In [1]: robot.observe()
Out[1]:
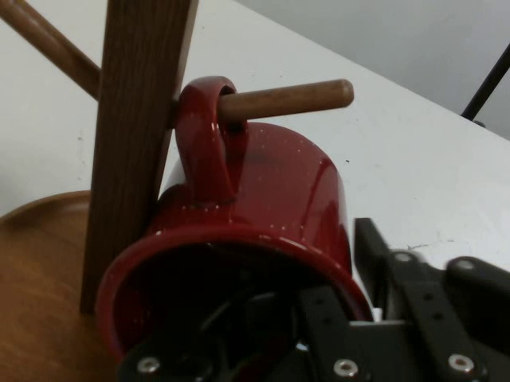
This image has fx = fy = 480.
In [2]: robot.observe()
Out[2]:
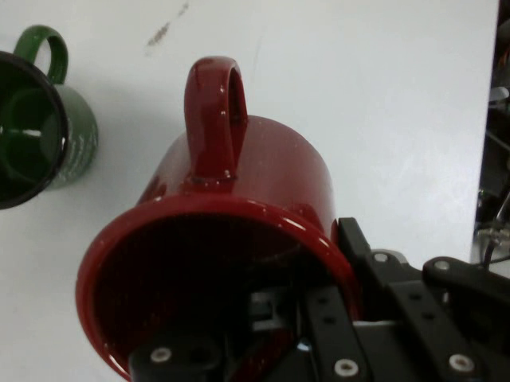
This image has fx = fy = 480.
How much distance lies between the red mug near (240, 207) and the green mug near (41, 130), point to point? 27.0 centimeters.
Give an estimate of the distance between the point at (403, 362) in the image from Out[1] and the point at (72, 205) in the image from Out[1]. 22.5 centimeters.
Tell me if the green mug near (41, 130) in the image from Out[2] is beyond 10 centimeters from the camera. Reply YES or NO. YES.
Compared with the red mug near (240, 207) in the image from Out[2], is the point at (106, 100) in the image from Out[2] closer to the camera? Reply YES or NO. NO.
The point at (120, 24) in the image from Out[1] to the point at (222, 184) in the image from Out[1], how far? 5.8 centimeters.
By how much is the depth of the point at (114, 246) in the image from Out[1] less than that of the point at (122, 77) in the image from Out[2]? 14.6 centimeters.
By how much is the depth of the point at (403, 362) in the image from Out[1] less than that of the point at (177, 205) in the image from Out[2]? 2.5 centimeters.
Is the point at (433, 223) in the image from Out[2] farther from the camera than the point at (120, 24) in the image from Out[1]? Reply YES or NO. YES.
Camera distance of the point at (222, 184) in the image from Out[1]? 16.2 centimeters.
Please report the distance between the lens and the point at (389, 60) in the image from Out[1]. 92.2 centimeters.
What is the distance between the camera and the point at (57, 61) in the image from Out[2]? 32.6 centimeters.
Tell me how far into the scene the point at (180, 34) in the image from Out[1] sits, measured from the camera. 13.8 centimeters.
